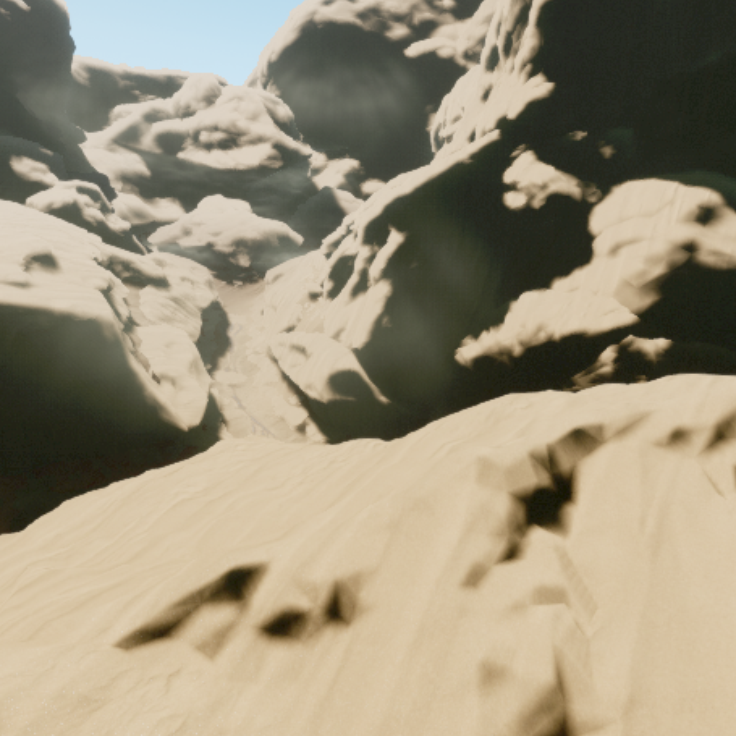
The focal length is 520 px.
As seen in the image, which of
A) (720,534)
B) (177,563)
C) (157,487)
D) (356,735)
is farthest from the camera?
(157,487)

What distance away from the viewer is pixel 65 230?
1455 inches

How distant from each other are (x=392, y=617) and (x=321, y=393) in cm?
2944

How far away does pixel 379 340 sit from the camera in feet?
117

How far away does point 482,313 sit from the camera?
32.2 m

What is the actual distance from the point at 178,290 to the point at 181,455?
20.2 metres

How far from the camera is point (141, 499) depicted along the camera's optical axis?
13.7 meters

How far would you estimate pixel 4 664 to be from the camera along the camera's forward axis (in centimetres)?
668

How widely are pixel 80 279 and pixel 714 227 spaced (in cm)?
3657

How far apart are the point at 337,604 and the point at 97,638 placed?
3382 millimetres

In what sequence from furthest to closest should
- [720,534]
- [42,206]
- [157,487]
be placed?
[42,206]
[157,487]
[720,534]

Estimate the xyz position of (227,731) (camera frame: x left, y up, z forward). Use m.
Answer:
(1.71, -4.39, 6.54)

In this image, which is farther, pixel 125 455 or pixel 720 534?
pixel 125 455

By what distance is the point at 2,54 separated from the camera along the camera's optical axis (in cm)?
5797

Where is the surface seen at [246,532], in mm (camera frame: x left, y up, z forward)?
(2475, -3322, 10726)

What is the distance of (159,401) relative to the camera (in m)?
30.6

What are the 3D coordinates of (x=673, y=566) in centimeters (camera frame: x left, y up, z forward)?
(-397, -256, 695)

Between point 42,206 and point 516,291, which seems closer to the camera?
point 516,291

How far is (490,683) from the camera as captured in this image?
6005 millimetres

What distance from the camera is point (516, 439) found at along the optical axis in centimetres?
842

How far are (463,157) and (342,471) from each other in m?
28.0

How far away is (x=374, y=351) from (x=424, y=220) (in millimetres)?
9660

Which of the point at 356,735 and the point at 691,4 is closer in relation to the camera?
the point at 356,735
